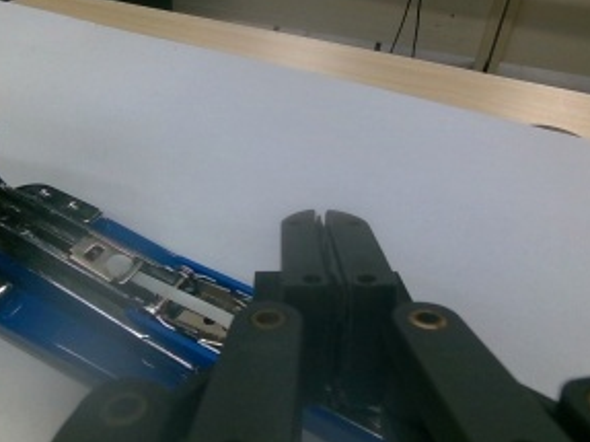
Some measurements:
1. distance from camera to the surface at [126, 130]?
Along the camera's viewing axis, the surface at [126, 130] is 250 millimeters out.
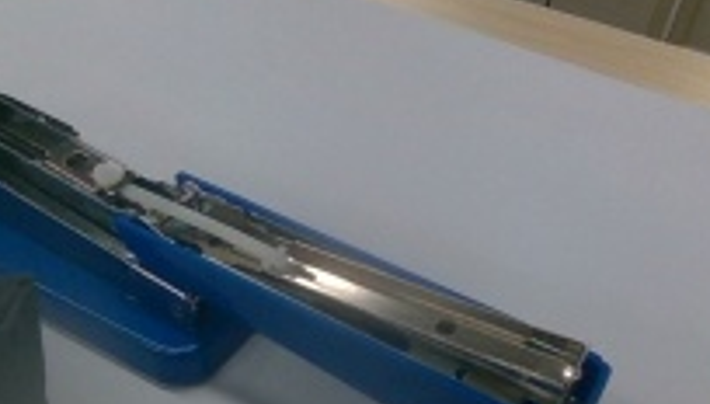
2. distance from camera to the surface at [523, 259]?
Along the camera's viewing axis, the surface at [523, 259] is 227 millimeters out.
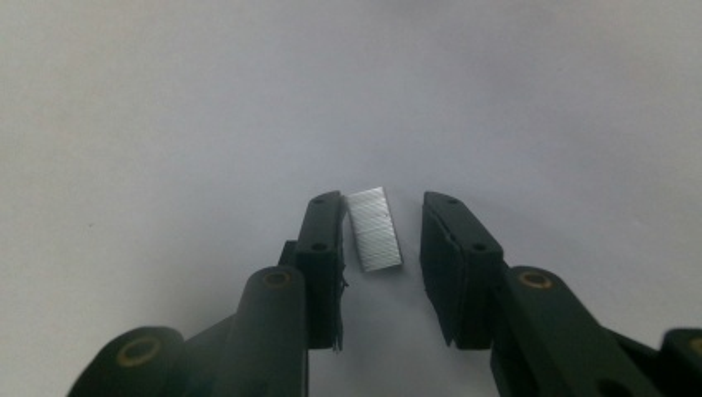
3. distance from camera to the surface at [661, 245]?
Along the camera's viewing axis, the surface at [661, 245] is 104 millimeters out.
